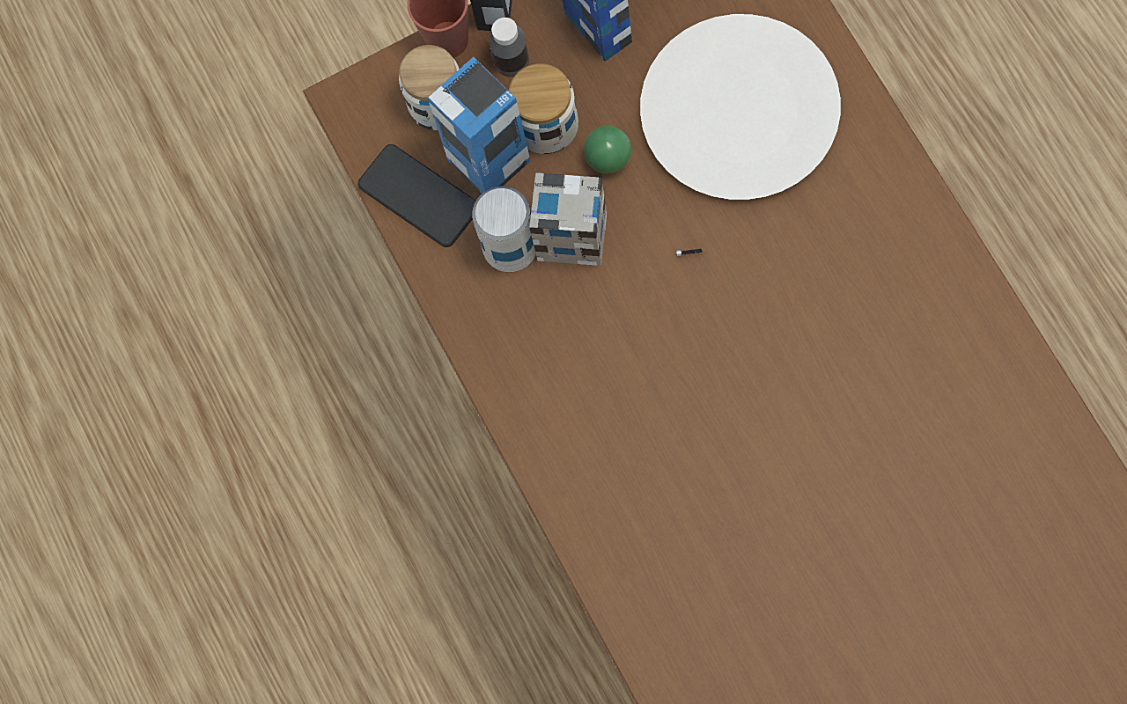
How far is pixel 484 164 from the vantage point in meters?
2.737

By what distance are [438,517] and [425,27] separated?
33.07 inches

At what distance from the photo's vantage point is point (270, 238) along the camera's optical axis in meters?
3.498

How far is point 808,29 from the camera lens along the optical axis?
9.409ft

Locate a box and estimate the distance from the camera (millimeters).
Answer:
(568, 218), 2692 millimeters

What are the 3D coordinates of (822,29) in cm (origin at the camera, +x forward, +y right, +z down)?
(286.6, 31.4, -39.1)

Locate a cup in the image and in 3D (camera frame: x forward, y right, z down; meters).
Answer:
[442, 23], at (2.900, -0.148, -0.403)

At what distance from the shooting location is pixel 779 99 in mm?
2840

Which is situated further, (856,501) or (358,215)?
(358,215)

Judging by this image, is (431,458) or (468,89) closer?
(468,89)

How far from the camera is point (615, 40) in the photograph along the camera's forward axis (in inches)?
111.81

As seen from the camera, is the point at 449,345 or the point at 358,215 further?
the point at 358,215

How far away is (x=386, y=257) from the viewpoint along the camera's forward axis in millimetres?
3477

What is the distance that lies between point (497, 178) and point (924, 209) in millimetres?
507

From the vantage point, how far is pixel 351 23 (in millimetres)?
3589

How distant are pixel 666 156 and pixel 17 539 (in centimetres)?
118.6

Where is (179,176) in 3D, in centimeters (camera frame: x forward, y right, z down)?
(353.7, -57.5, -26.3)

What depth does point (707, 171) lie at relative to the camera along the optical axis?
2.813m

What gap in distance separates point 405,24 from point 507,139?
2.961 feet
